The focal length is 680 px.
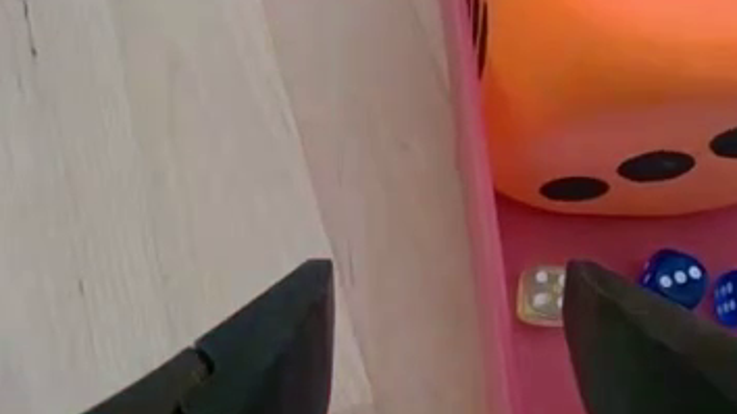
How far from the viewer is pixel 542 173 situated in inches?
6.38

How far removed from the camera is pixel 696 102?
0.127 m

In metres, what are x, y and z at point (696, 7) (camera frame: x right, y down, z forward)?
(0.060, -0.037, 0.120)

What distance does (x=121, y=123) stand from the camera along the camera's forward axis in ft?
0.668

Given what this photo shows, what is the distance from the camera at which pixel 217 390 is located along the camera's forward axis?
0.066 metres

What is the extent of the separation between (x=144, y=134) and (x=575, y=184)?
0.408 ft

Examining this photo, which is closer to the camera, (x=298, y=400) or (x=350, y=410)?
(x=298, y=400)

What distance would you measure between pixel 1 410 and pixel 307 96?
0.117 m

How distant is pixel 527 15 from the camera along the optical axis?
0.133m

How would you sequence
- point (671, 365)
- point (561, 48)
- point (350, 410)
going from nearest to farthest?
point (671, 365) → point (561, 48) → point (350, 410)

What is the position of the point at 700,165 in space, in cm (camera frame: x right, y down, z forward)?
(7.6, -1.0, 15.2)

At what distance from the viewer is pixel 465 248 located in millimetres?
189

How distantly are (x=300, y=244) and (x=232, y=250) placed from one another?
0.019 metres

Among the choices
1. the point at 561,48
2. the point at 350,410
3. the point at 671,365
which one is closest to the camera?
the point at 671,365

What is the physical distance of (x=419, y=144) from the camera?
200mm

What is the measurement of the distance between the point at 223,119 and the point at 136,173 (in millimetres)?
30

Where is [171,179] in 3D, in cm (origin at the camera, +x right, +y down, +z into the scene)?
(-5.7, -0.8, 19.7)

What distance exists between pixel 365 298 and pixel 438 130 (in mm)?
55

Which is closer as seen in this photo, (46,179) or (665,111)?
(665,111)

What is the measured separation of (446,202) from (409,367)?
0.155 ft

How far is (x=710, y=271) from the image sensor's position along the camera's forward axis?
18.6 cm

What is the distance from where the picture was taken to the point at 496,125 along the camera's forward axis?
0.154 metres

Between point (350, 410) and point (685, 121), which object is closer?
point (685, 121)
